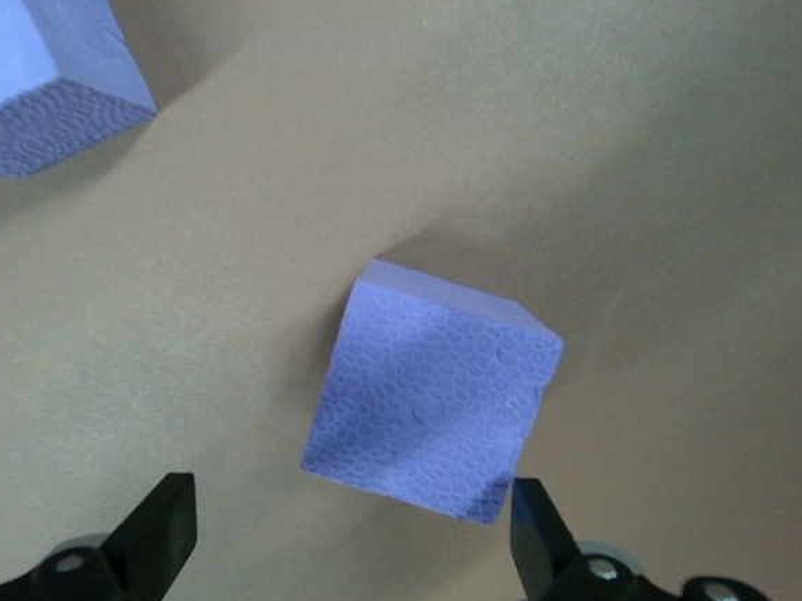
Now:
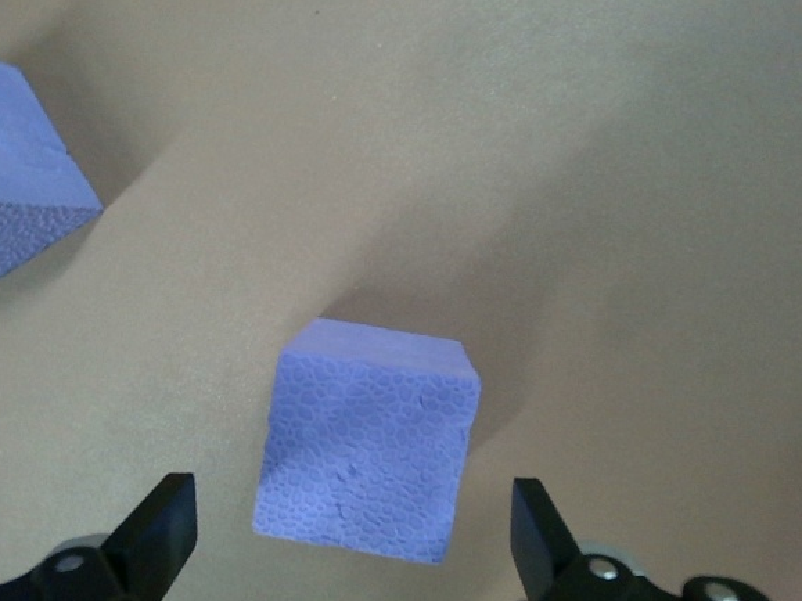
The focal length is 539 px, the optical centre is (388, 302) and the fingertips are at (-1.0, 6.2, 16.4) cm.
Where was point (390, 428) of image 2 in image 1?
[462, 378]
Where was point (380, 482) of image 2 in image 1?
[442, 434]
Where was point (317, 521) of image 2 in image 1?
[369, 467]
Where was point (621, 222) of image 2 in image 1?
[702, 199]
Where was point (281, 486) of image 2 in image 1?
[337, 426]
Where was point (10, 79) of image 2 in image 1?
out of view
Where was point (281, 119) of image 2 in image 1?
[364, 39]
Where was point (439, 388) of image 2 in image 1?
[520, 342]
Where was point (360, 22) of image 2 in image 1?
out of view
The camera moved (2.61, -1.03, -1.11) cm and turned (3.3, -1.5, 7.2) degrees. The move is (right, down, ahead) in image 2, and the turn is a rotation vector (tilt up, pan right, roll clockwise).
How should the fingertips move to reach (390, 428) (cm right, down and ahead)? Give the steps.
In image 1: (462, 378)
Lens distortion: small
Without the rotation = (462, 378) rotated by (-3.3, 1.5, -7.2) degrees = (488, 399)
Disparity in x = 488 - 390 = 98 px
Pixels from centre = 488 - 388 = 100 px
Depth = (focal length · move right - pixels from centre · move ahead) / disparity = (539 · 2.61 - 100 · (-1.11)) / 98 = (1406.79 - (-111)) / 98 = 1517.79 / 98 = 15.5 cm
Right of the camera = (x - centre x) · depth / focal length = (390 - 388) · 15.5 / 539 = 0.1 cm
Down from the camera = (y - centre y) · depth / focal length = (428 - 302) · 15.5 / 539 = 3.6 cm
From the fingertips = (right, down, depth) - fingertips = (0.1, 3.6, 15.5) - (-1.0, 6.2, 16.4) = (1.1, -2.6, -0.9) cm
If I closed now, would that point be between the fingertips? no
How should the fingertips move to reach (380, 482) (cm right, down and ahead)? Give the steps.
In image 1: (442, 434)
Lens distortion: small
Without the rotation = (442, 434) rotated by (-3.3, 1.5, -7.2) degrees = (476, 459)
Disparity in x = 476 - 380 = 96 px
Pixels from centre = 476 - 388 = 88 px
Depth = (focal length · move right - pixels from centre · move ahead) / disparity = (539 · 2.61 - 88 · (-1.11)) / 96 = (1406.79 - (-97.68)) / 96 = 1504.47 / 96 = 15.7 cm
Right of the camera = (x - centre x) · depth / focal length = (380 - 388) · 15.7 / 539 = -0.2 cm
Down from the camera = (y - centre y) · depth / focal length = (482 - 302) · 15.7 / 539 = 5.2 cm
From the fingertips = (right, down, depth) - fingertips = (-0.2, 5.2, 15.7) - (-1.0, 6.2, 16.4) = (0.8, -1.0, -0.7) cm
If I closed now, would that point be between the fingertips? yes
